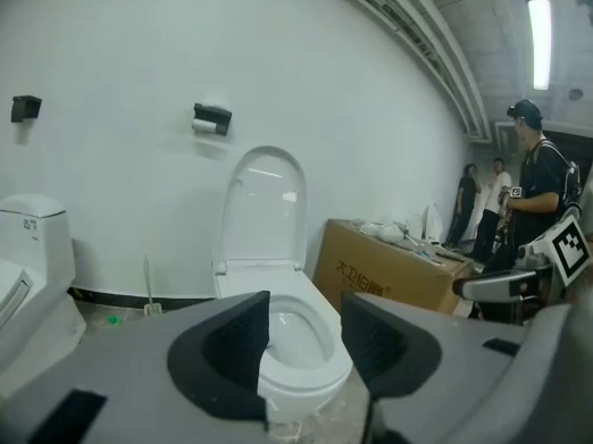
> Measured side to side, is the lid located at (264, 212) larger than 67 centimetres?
no
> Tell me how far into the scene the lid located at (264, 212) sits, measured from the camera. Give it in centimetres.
71.2 centimetres
